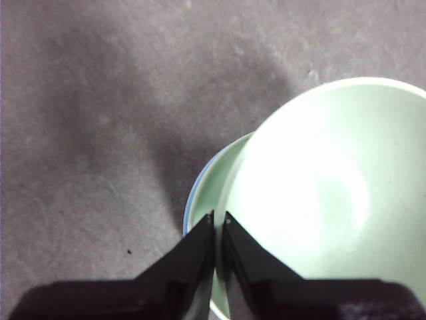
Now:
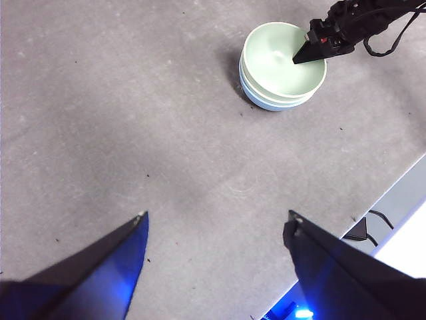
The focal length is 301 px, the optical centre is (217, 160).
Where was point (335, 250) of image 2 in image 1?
on the gripper
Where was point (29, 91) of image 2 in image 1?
out of view
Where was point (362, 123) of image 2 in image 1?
out of view
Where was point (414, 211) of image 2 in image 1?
out of view
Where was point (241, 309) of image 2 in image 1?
out of view
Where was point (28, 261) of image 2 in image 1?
out of view
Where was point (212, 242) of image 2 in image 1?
out of view
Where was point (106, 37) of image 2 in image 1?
out of view
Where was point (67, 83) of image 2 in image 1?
out of view
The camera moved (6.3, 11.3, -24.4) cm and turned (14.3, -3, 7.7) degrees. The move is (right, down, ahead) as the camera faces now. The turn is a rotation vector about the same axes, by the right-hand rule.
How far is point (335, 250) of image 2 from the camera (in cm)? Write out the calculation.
In image 1: it moves with the camera, so can't triangulate
Estimated depth ≈ 9.4 cm
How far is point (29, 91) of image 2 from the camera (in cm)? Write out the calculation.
In image 1: out of view, so can't triangulate
Estimated depth ≈ 48.6 cm
